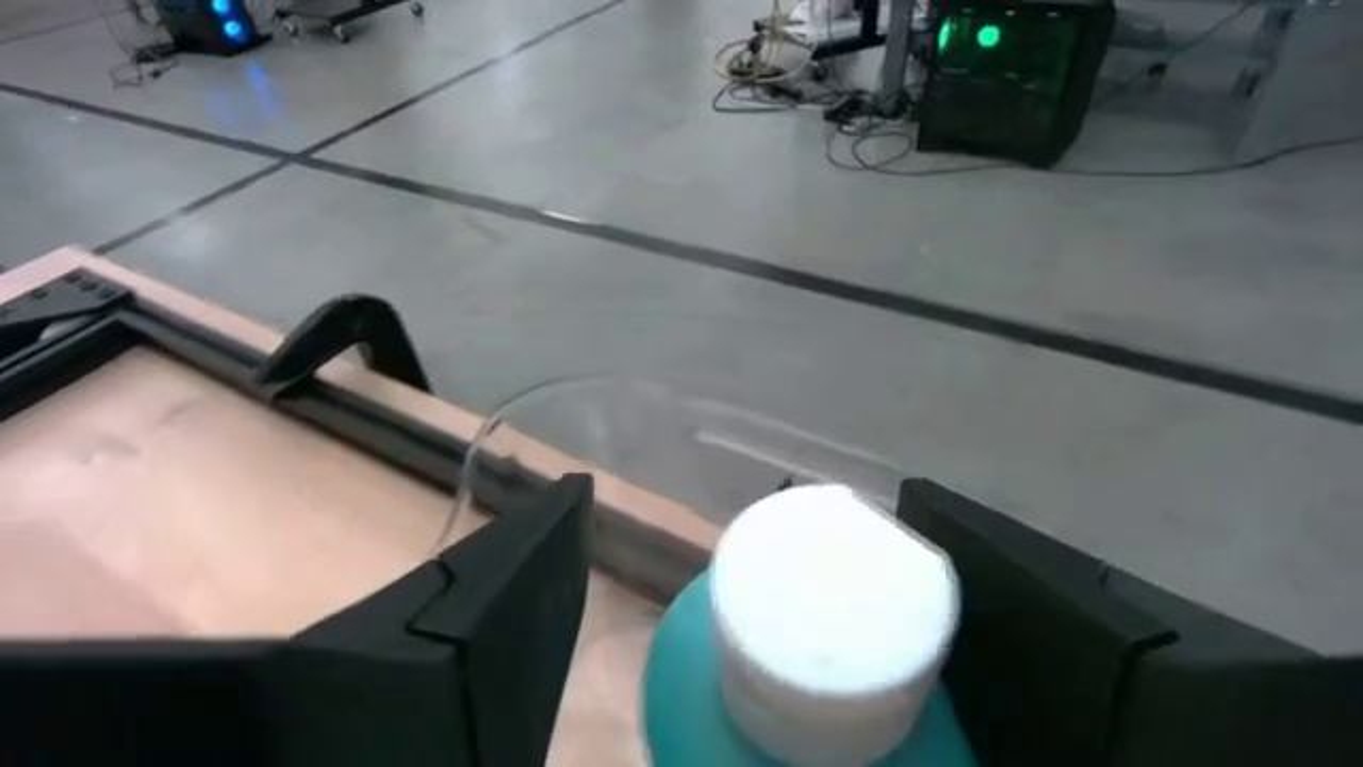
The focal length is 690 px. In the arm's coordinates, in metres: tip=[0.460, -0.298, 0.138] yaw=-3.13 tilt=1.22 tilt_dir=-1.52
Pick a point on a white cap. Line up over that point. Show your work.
White cap: pixel (835, 595)
Going straight down, the gripper lands: below the image
Offset right in the image ≈ 0.009 m
Offset up in the image ≈ -0.030 m (measured parallel to the ground, though from here the point appears above the landing spot)
Image right, in the arm's axes = (cos(yaw), sin(yaw)) = (cos(-3.13), sin(-3.13)) = (-1.000, -0.012)
Image up, in the arm's axes = (-sin(yaw), cos(yaw)) = (0.012, -1.000)
Move = offset right × image right + offset up × image up = 0.009 × (-1.000, -0.012) + (-0.030) × (0.012, -1.000) = (-0.009, 0.030) m
Target = tip + move = (0.460, -0.298) + (-0.009, 0.030) = (0.451, -0.268) m
Distance to move = √((-0.009)² + 0.030²) = 0.031 m
Lined up before the move (within 0.02 m)? 0.031 ≥ 0.02, so no
